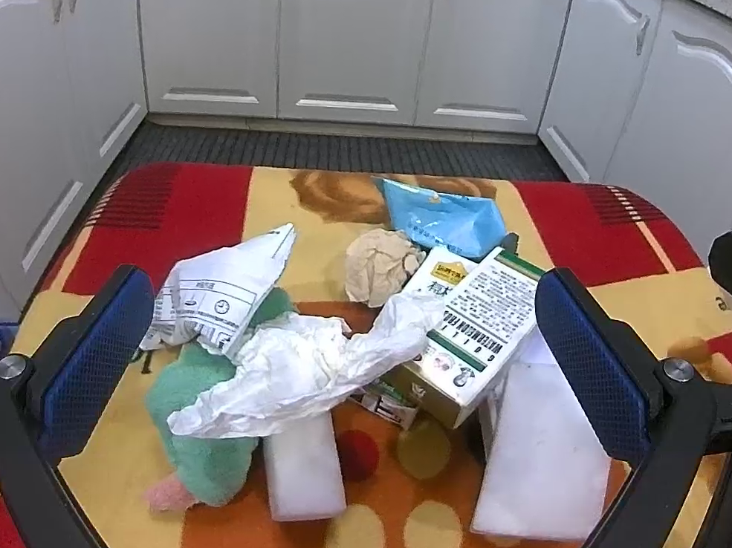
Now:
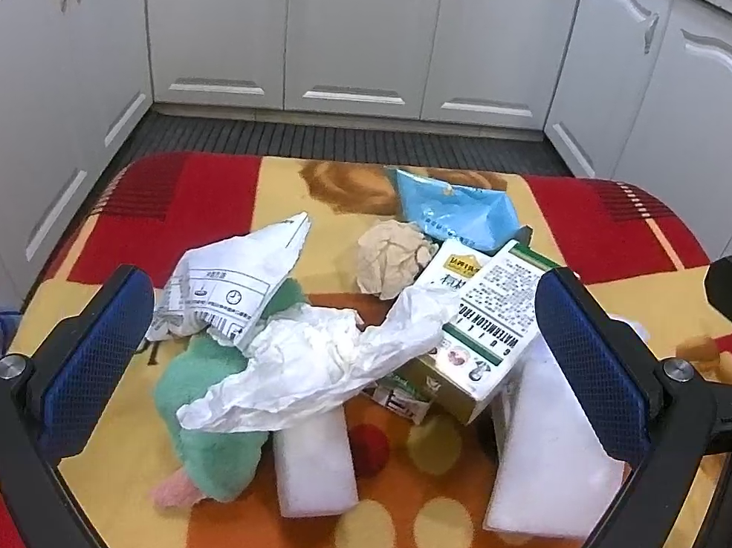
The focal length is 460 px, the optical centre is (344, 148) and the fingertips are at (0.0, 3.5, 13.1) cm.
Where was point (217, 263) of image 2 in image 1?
[206, 273]
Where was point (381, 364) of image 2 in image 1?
[365, 371]
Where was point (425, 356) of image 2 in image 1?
[410, 362]
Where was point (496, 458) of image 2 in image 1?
[483, 462]
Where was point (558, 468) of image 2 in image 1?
[547, 470]
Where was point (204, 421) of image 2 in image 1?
[194, 427]
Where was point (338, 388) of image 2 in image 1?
[323, 394]
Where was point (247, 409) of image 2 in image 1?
[235, 415]
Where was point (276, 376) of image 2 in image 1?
[264, 383]
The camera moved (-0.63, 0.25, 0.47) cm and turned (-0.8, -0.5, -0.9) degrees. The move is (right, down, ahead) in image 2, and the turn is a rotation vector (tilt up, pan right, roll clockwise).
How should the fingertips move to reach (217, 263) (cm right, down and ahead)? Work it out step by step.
In image 1: (206, 273)
Lens distortion: small
With the camera's turn undone = (206, 273) rotated by (0.8, 0.5, 0.9) degrees = (209, 264)
Disparity in x = 209 - 217 = -8 px, too small to triangulate
Estimated depth ≈ 22.6 cm
Right of the camera ≈ -6.6 cm
Down from the camera ≈ 5.9 cm
Offset = (right, down, depth) - fingertips = (-6.6, 5.9, 22.6) - (0.0, 3.5, 13.1) = (-6.6, 2.4, 9.5) cm
Between the fingers? no
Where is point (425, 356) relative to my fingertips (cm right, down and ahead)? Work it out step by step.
In image 1: (410, 362)
Lens distortion: too large to triangulate
Estimated depth ≈ 19.8 cm
Right of the camera ≈ 3.8 cm
Down from the camera ≈ 9.8 cm
Offset = (right, down, depth) - fingertips = (3.8, 9.8, 19.8) - (0.0, 3.5, 13.1) = (3.8, 6.3, 6.7) cm
Between the fingers? no
